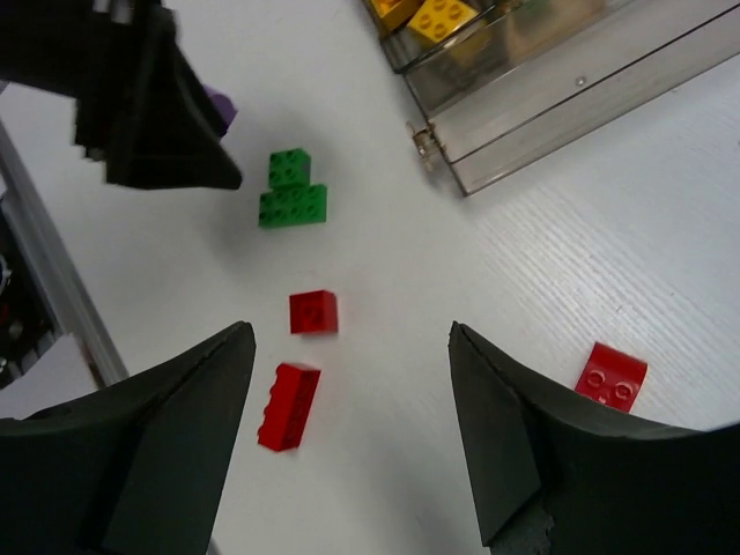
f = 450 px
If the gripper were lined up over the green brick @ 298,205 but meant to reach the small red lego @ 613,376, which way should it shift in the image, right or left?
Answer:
right
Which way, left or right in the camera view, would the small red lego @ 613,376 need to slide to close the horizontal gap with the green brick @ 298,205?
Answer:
left
